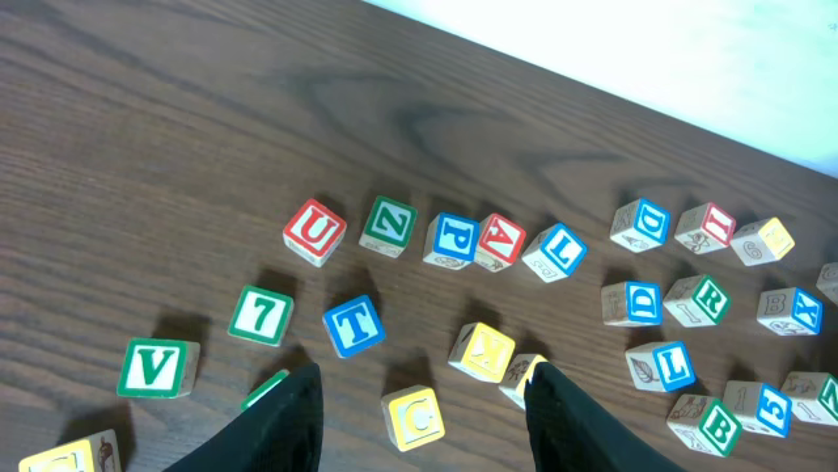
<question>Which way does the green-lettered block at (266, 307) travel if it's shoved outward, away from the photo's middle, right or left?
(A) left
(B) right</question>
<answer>A</answer>
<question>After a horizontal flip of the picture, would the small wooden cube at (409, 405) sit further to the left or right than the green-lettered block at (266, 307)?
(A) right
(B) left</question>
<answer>B</answer>
